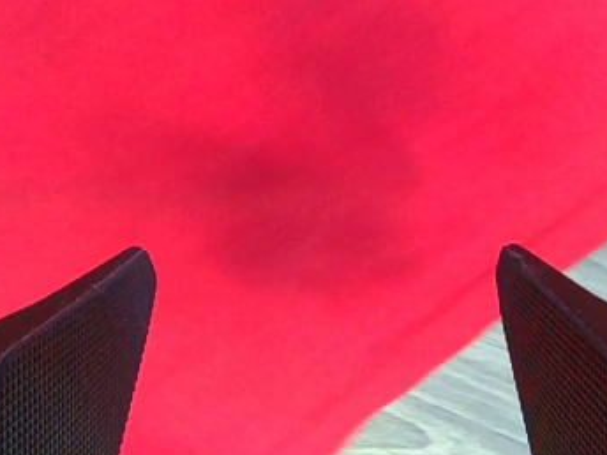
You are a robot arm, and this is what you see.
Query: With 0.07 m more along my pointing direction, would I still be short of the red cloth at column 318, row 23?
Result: no
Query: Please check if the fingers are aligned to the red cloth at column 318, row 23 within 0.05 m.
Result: yes
